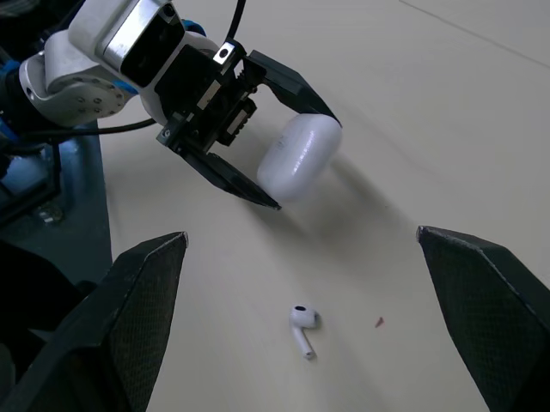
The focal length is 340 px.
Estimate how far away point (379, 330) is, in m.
0.192
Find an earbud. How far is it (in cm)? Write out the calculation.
Pixel: (302, 317)
Edges: (301, 351), (304, 306)
Size in pixels = √((304 − 301)² + (351 − 306)²) = 45 px
True size ≈ 2.5 cm
Depth = focal length × true size / size in pixels = 340 × 2.5 / 45 = 18.9 cm
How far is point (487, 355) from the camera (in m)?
0.071
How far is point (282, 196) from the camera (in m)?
0.188
